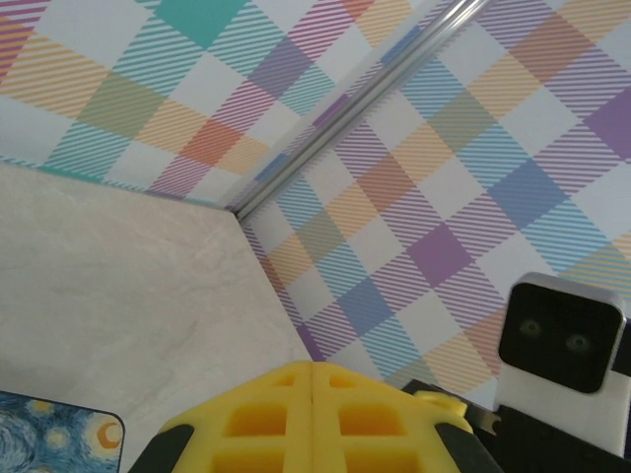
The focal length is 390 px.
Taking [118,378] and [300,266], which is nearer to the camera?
[118,378]

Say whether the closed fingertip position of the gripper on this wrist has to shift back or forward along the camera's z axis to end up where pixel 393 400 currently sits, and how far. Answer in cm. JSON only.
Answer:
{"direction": "back", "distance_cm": 2.2}

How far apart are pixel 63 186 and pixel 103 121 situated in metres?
0.105

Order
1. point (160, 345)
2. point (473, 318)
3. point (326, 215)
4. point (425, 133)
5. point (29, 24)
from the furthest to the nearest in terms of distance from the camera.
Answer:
point (326, 215)
point (425, 133)
point (473, 318)
point (160, 345)
point (29, 24)

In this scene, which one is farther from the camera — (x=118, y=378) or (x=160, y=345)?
(x=160, y=345)

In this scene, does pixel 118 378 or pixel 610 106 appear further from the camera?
pixel 610 106

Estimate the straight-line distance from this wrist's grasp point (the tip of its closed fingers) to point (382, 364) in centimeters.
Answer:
69.7

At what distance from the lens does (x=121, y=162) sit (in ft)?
1.992

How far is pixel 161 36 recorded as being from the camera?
1.568ft

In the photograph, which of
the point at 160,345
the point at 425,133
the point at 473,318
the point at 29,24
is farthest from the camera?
the point at 425,133

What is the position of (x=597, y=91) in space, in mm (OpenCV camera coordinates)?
(462, -235, 614)

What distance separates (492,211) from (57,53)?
2.199 ft

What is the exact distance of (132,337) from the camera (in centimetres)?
46.3

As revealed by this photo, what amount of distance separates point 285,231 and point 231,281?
0.726 feet

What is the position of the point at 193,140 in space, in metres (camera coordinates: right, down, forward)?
(-0.197, -0.165, 0.655)

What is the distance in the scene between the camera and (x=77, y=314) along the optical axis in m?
0.426

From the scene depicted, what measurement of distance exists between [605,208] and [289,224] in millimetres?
577

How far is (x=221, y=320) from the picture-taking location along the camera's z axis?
60.5cm

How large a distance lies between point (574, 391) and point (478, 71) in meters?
0.687

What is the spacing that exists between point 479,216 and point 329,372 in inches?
26.50

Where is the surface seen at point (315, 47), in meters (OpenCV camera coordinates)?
(0.010, -0.311, 0.629)

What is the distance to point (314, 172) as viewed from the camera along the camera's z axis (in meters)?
0.851

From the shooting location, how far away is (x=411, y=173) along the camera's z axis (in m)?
0.748

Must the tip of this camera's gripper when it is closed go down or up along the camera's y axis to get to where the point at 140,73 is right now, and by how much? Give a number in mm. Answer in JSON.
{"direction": "up", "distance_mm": 251}

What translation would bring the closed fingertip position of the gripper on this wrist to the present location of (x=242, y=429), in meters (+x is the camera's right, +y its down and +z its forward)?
(-0.013, 0.000, -0.021)

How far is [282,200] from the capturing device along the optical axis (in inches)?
34.83

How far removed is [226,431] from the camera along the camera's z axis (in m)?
0.064
